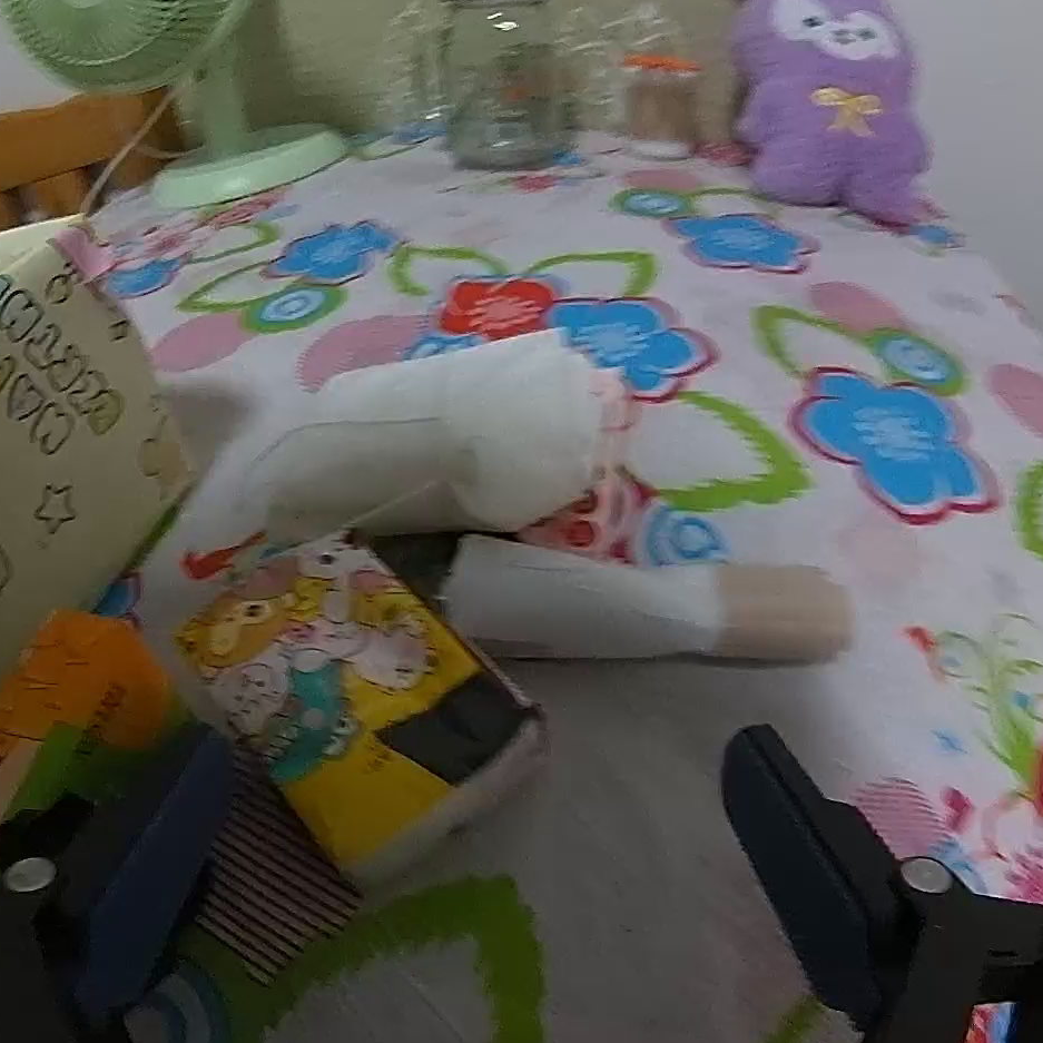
**Question:** Poking the yellow cartoon tissue pack seen at [385, 730] so it drifts away from the purple plush seen at [825, 58]: right or left side, as the camera sees it?
**Answer:** right

**Question:** To make space for a caption beside the purple plush seen at [825, 58], away from the yellow cartoon tissue pack seen at [385, 730], should the image be padded on the right or left edge?
**Answer:** right

